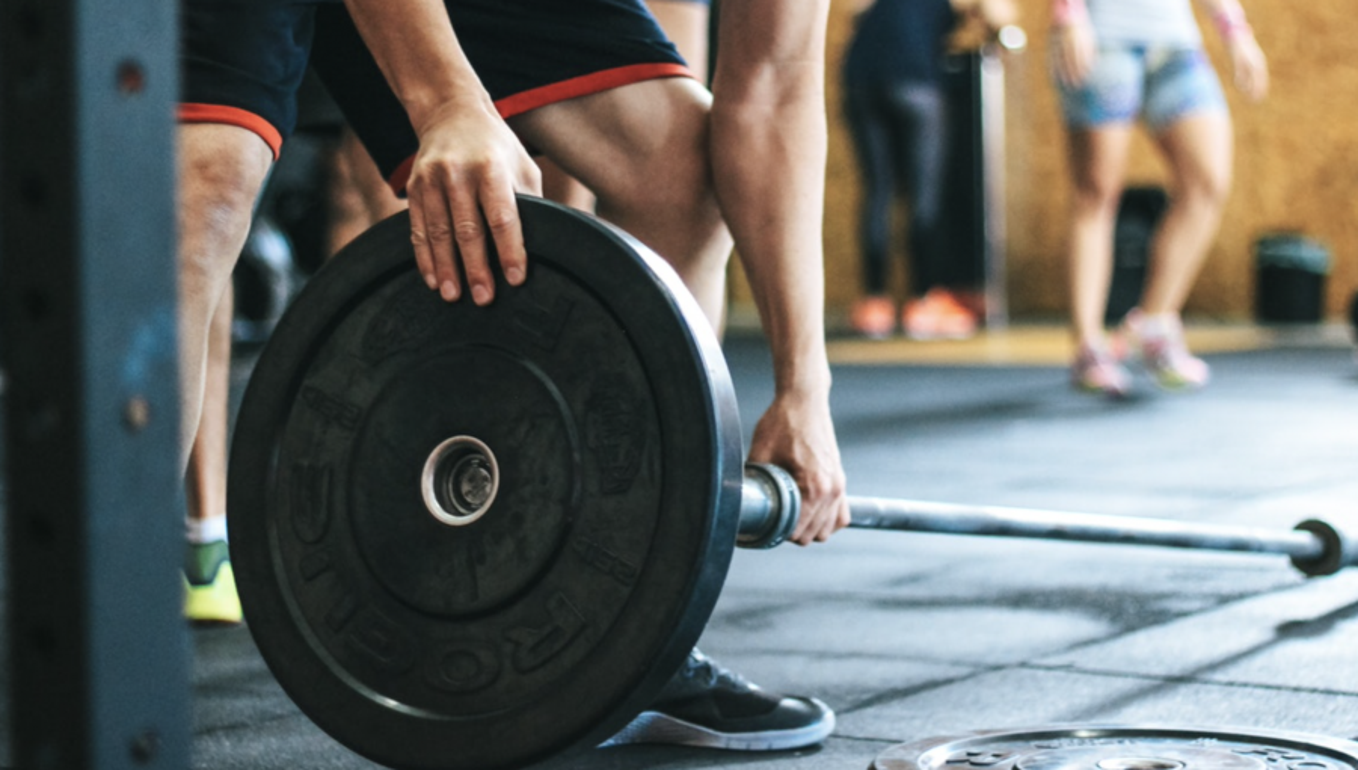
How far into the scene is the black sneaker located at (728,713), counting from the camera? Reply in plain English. The camera is 2.22 metres from the black sneaker located at (728,713).
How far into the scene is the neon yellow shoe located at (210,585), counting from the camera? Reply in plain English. The camera is 2.66 metres from the neon yellow shoe located at (210,585).
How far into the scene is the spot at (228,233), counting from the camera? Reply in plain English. The camera is 2.27 metres from the spot at (228,233).
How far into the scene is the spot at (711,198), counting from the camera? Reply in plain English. The camera is 2.34 metres from the spot at (711,198).
